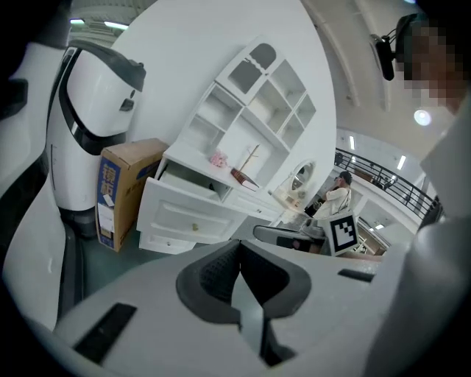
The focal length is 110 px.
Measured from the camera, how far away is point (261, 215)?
0.878 m

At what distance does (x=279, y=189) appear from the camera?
1687 millimetres

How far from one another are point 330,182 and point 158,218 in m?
5.217

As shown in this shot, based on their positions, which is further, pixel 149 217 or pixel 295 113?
pixel 295 113

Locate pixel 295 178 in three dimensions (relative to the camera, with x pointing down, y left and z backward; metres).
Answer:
(-0.154, -1.028, -1.834)

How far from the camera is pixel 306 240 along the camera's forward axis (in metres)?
0.159

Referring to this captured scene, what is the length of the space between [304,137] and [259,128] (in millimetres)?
895

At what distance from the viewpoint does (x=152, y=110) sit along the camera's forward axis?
26.57 inches

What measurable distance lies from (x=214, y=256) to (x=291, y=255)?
0.190 feet

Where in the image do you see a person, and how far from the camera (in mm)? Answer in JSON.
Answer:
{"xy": [335, 198], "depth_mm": 1200}

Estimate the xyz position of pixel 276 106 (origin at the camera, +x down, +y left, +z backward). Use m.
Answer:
(-0.859, -0.413, -0.992)

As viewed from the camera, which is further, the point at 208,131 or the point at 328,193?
the point at 328,193

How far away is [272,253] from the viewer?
7.7cm

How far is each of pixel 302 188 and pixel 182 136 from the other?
83.73 inches

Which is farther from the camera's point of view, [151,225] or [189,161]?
[189,161]

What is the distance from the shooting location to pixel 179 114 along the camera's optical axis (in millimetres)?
784

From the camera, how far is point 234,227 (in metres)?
0.469

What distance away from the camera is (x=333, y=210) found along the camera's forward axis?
46.38 inches
